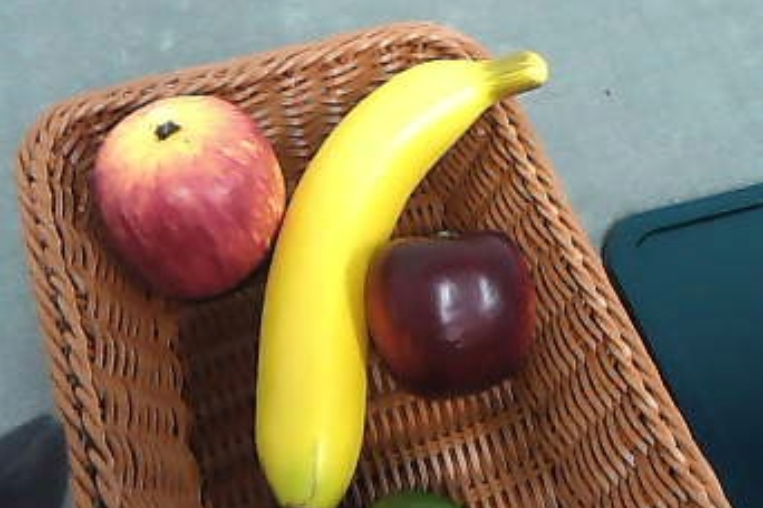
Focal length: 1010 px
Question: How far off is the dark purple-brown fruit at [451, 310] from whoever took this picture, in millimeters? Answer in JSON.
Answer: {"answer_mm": 359}

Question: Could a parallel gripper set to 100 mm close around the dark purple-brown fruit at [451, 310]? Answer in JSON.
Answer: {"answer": true}

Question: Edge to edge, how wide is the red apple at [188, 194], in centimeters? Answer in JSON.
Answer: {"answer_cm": 6.8}

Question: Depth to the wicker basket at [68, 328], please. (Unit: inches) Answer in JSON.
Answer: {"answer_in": 13.9}

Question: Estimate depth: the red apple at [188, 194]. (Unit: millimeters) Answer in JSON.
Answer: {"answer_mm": 368}

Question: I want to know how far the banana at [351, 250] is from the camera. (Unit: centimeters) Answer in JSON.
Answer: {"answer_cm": 38.7}

